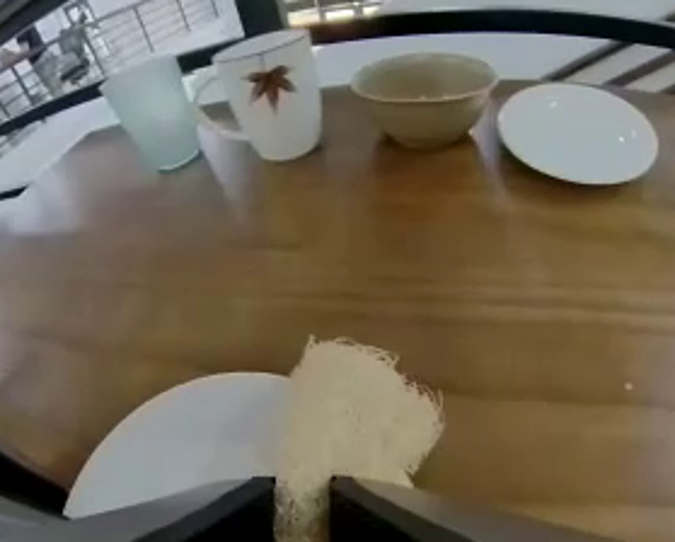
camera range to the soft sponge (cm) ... 11
